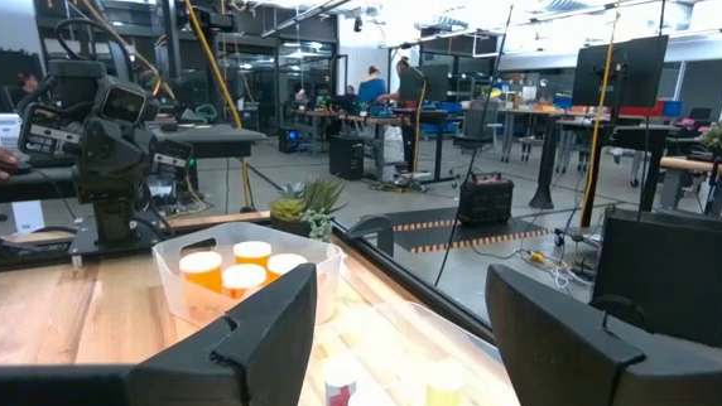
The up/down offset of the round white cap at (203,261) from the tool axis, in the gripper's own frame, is 7 inches down.
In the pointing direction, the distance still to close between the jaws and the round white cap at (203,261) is 13 inches.
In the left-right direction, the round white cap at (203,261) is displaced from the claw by 8 inches to the left.
